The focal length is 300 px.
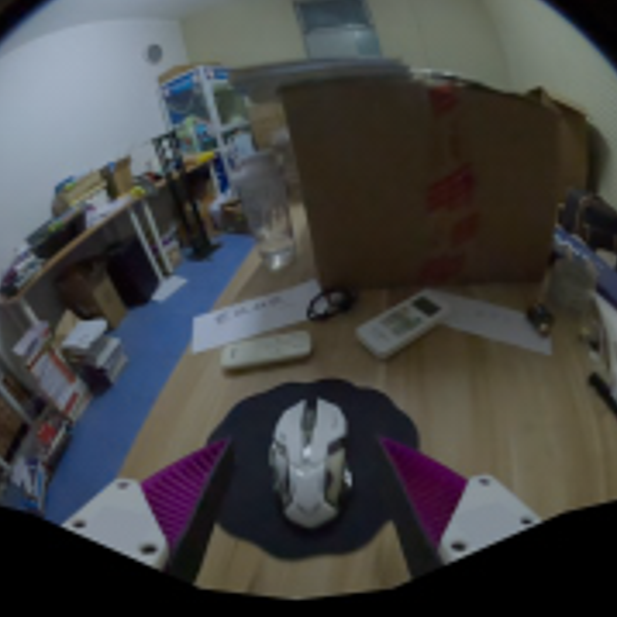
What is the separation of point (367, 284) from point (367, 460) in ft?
0.91

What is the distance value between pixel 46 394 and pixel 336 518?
159.4 cm

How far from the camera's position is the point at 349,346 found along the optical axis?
1.256 ft

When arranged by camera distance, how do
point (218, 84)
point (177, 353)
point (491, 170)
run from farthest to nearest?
point (218, 84), point (177, 353), point (491, 170)

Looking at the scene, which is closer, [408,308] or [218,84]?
[408,308]

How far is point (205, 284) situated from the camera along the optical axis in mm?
2080

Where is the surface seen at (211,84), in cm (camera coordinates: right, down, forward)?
(-101.3, -248.3, 247.2)

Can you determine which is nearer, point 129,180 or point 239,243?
point 129,180

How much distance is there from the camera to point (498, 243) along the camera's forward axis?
1.272 ft

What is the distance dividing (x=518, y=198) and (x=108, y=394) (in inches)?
71.60

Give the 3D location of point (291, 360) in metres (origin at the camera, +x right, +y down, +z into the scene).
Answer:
(-0.022, 0.065, 0.377)

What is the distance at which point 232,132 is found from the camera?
2.93 metres

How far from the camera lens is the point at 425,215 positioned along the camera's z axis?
37.9 centimetres

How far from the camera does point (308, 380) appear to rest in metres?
0.35

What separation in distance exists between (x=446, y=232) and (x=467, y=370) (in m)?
0.20

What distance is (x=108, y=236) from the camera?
2.04 metres

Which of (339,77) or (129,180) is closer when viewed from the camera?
(339,77)

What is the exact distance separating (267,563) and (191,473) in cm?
16.8

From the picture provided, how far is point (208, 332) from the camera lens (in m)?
0.46

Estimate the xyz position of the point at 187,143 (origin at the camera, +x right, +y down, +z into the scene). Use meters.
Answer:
(-1.307, -1.861, 2.784)

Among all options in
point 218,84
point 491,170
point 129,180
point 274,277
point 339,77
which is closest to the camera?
point 339,77

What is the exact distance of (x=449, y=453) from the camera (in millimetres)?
244

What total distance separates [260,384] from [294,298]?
0.17m
